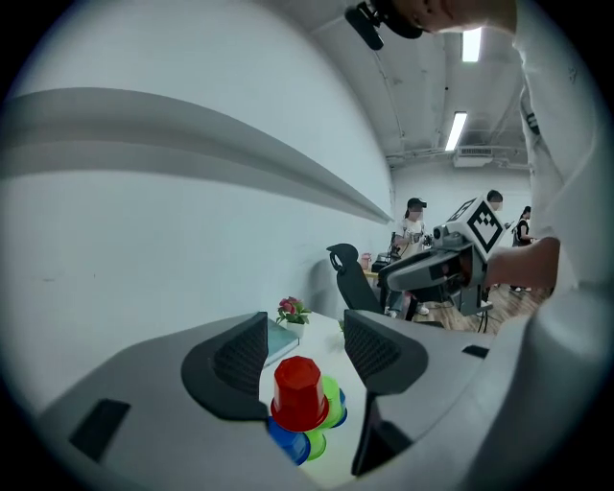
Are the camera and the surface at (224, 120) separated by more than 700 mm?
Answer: no
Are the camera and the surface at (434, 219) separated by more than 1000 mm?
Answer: yes
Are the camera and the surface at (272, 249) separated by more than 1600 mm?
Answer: no
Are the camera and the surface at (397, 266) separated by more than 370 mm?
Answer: no
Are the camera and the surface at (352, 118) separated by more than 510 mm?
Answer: yes
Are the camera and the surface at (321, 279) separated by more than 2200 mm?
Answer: no
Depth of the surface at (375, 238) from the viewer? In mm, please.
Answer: 2415
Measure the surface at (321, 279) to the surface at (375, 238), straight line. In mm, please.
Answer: 1821
